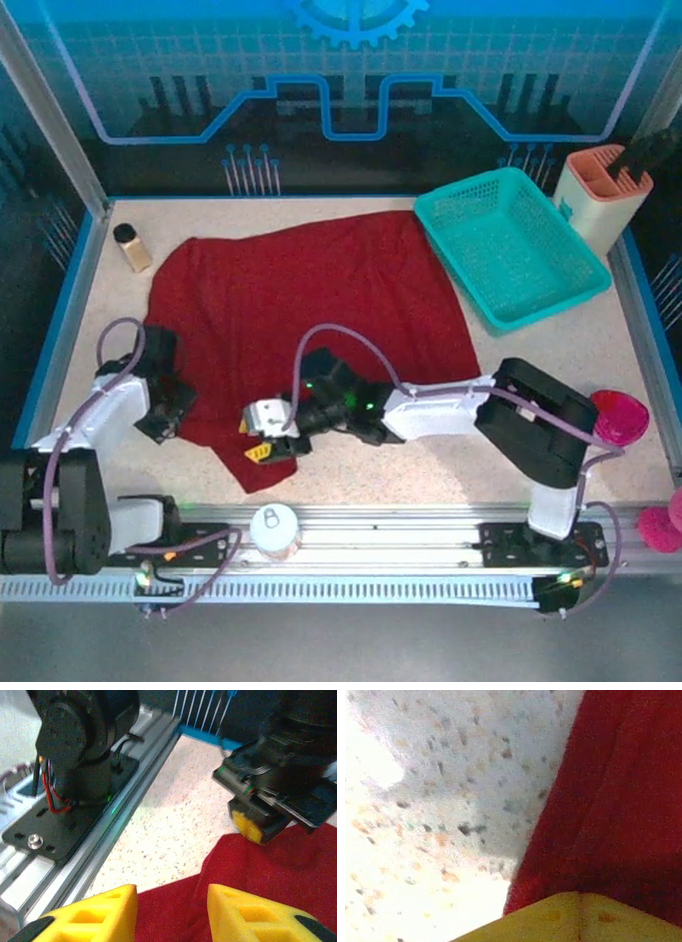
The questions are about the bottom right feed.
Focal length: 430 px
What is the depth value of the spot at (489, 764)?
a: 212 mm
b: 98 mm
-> b
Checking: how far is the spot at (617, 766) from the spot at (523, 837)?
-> 30 mm
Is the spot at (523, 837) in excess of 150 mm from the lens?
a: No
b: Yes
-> a
